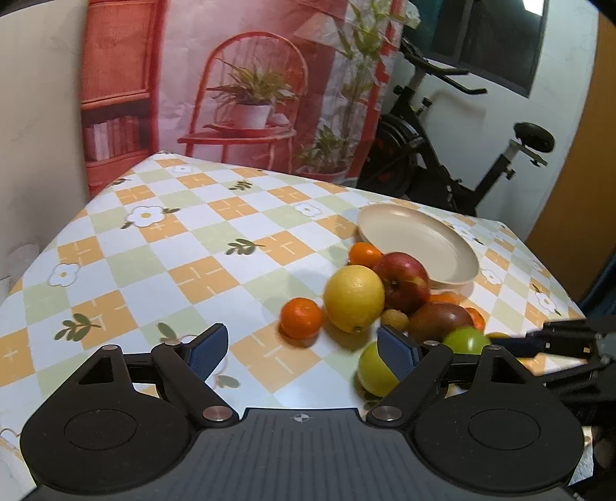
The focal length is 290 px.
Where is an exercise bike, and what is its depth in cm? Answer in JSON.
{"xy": [392, 171], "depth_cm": 140.3}
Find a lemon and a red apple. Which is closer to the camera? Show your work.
Lemon: at (354, 296), depth ≈ 23.7 cm
Red apple: at (405, 279), depth ≈ 26.5 cm
Comparison: 23.7 < 26.5
Closer: lemon
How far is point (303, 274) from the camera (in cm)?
31.8
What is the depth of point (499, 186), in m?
1.25
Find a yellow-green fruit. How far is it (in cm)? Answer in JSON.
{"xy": [375, 376], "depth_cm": 19.5}
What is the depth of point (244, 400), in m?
0.19
